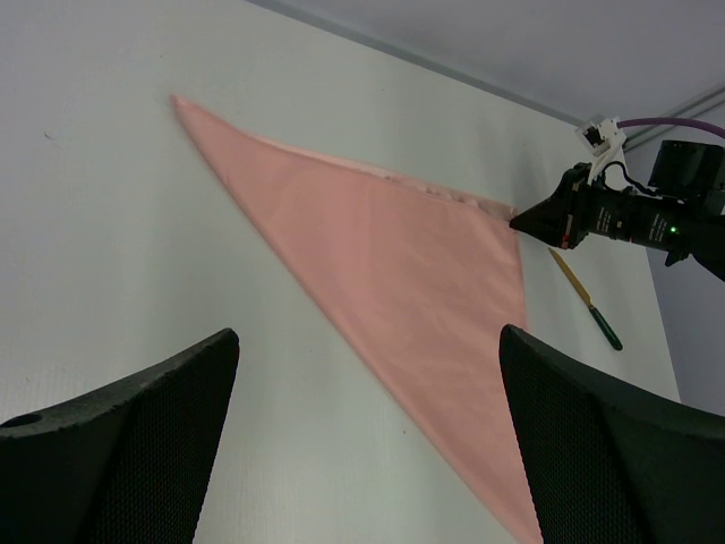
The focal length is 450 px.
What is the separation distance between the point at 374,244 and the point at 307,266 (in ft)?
0.30

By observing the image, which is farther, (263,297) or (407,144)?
(407,144)

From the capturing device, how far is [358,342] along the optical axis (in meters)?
0.48

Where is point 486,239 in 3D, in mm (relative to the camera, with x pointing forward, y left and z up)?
(612, -161, 48)

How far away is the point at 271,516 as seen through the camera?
39.0cm

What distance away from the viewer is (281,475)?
403mm

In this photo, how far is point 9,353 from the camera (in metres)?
0.33

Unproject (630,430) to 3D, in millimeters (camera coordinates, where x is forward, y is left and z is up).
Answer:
(74, -44, -26)

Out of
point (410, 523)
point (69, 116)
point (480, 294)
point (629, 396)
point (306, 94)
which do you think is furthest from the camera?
point (480, 294)

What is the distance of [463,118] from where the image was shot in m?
0.66

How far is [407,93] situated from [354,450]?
1.527 feet

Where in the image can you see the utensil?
(583, 297)

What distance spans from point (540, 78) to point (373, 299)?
502 mm

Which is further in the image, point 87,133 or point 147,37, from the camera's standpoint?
point 147,37

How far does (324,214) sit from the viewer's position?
0.50 metres

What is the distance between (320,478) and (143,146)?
0.36m

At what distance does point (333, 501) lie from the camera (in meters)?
0.42

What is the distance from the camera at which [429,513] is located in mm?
464
